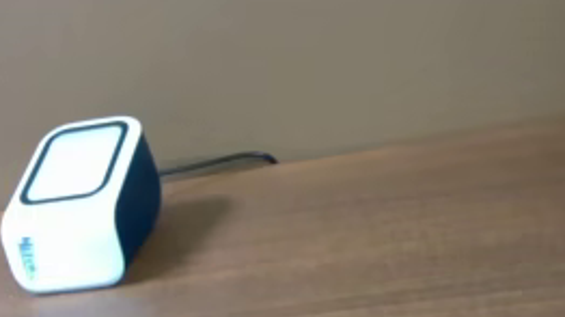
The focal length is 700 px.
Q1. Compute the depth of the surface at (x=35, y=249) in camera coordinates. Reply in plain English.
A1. I'd say 52.3 cm.

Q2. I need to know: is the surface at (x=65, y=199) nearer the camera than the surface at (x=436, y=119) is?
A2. Yep.

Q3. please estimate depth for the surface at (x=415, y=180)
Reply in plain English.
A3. That's 55.8 cm.

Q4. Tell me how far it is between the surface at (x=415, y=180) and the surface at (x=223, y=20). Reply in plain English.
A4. Approximately 21.1 cm.

